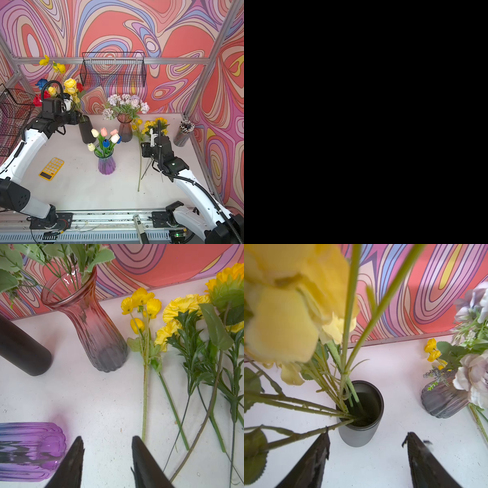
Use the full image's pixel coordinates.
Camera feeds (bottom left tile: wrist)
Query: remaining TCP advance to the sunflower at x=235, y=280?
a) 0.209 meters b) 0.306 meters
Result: a)
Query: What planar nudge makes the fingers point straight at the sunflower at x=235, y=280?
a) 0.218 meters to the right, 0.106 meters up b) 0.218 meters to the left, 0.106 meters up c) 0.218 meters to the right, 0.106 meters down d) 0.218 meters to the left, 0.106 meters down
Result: a)
